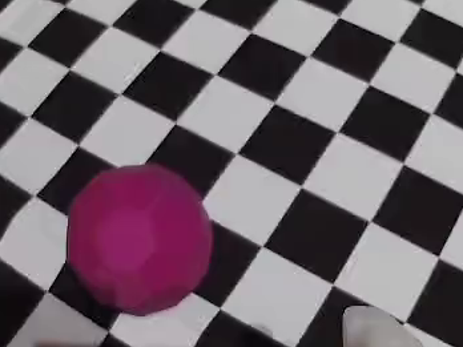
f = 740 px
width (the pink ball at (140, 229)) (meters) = 0.032
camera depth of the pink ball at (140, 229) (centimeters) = 15.0
